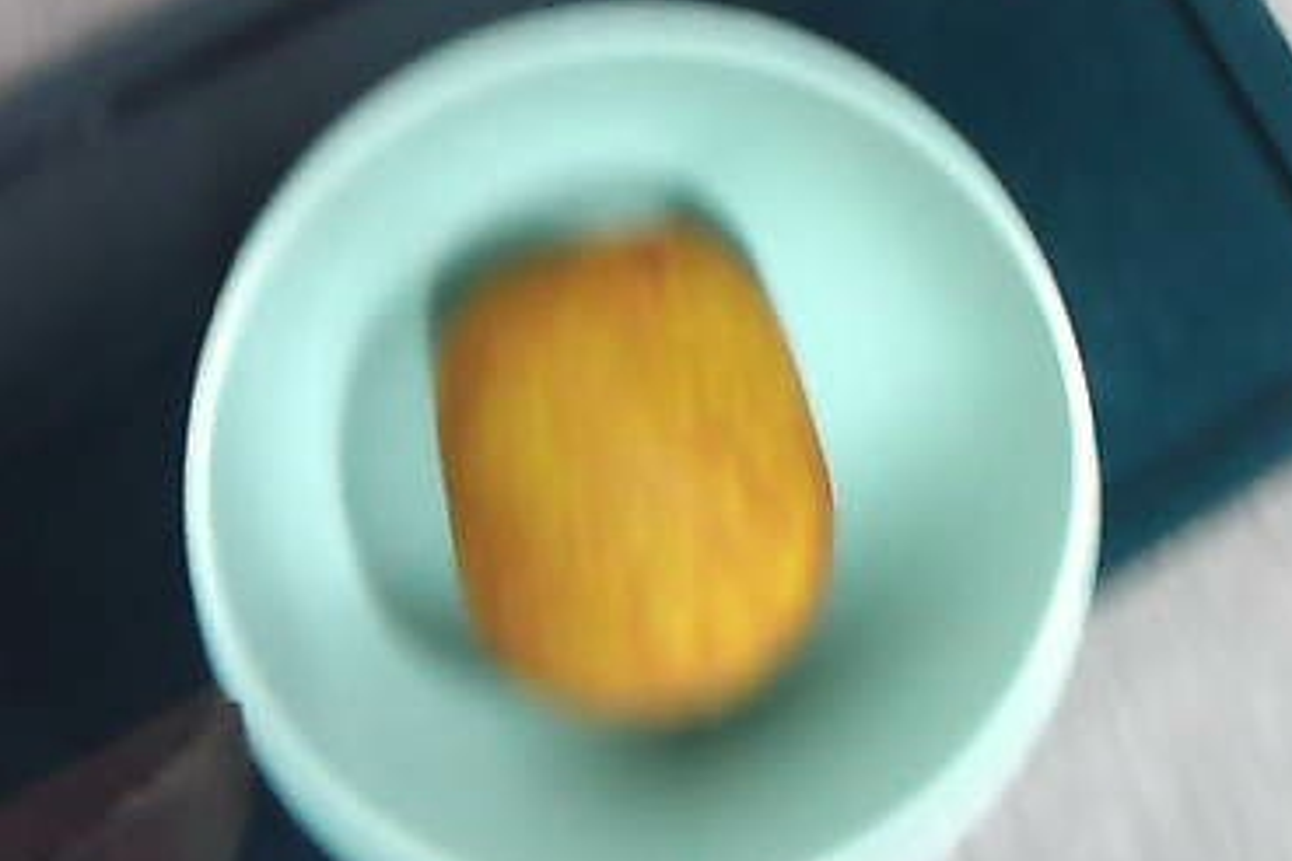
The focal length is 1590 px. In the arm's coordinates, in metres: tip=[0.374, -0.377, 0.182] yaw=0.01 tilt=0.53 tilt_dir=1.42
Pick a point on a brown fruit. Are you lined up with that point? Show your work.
Brown fruit: pixel (631, 456)
Spot straight below the gripper: (745, 674)
Gap right in the picture ≈ -0.017 m
Gap up in the picture ≈ 0.030 m
Picture right, in the arm's axes = (cos(yaw), sin(yaw)) = (cos(0.01), sin(0.01)) = (1.000, 0.010)
Picture up, in the arm's axes = (-sin(yaw), cos(yaw)) = (-0.010, 1.000)
Move = gap right × picture right + gap up × picture up = -0.017 × (1.000, 0.010) + 0.030 × (-0.010, 1.000) = (-0.017, 0.030) m
New position = tip + move = (0.374, -0.377) + (-0.017, 0.030) = (0.357, -0.347) m
Length of the move = √((-0.017)² + 0.030²) = 0.034 m
Lined up (within 0.02 m)? 0.034 ≥ 0.02, so no
